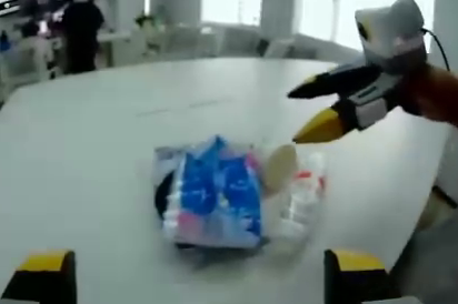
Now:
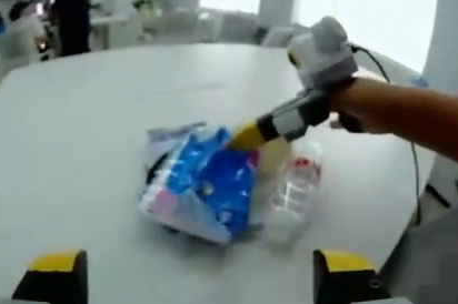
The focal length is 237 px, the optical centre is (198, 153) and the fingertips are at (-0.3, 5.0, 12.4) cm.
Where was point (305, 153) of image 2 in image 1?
[308, 165]
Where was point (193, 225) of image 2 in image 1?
[201, 240]
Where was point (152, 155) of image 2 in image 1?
[160, 173]
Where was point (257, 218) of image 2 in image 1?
[264, 230]
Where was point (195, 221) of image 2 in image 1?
[202, 236]
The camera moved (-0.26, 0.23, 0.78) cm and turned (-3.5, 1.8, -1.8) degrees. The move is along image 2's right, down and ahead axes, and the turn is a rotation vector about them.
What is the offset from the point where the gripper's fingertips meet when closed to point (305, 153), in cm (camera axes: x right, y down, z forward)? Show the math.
Same point in image 1: (308, 165)
Lens distortion: small
With the camera's turn undone = (308, 165) rotated by (3.5, -1.8, 1.8) degrees = (299, 154)
Disparity in x = 299 - 305 = -6 px, too small to triangulate
Depth ~ 30.5 cm
Right of the camera ~ 14.8 cm
Down from the camera ~ 0.0 cm
From the fingertips = (right, down, depth) - fingertips = (14.8, 0.0, 30.5) - (-0.3, 5.0, 12.4) = (15.1, -5.0, 18.1) cm
Between the fingers? no
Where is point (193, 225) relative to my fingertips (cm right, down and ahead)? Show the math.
Same point in image 1: (201, 240)
Lens distortion: small
With the camera's turn undone = (201, 240) rotated by (3.5, -1.8, 1.8) degrees = (191, 224)
Disparity in x = 191 - 193 = -2 px, too small to triangulate
Depth ~ 21.9 cm
Right of the camera ~ -0.4 cm
Down from the camera ~ 6.9 cm
From the fingertips = (right, down, depth) - fingertips = (-0.4, 6.9, 21.9) - (-0.3, 5.0, 12.4) = (-0.1, 1.9, 9.5) cm
Between the fingers? no
